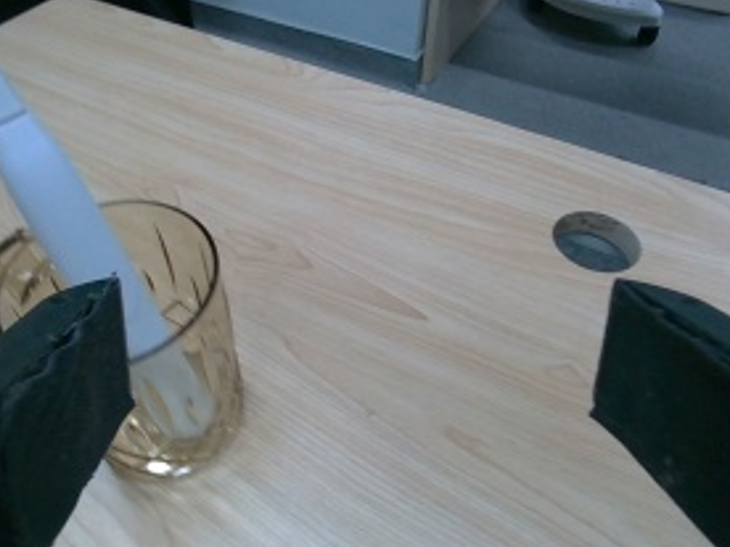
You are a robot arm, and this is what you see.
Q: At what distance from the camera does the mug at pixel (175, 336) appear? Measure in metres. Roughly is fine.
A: Close to 0.17 metres.
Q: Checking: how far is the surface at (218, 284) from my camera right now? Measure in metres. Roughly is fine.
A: 0.19 metres.
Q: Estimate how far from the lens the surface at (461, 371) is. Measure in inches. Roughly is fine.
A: Its depth is about 11 inches.
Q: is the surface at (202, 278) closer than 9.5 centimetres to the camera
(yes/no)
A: No.
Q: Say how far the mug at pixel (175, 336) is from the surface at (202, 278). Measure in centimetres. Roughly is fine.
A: About 6 centimetres apart.
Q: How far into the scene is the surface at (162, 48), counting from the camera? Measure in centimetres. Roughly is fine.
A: It's roughly 48 centimetres from the lens.
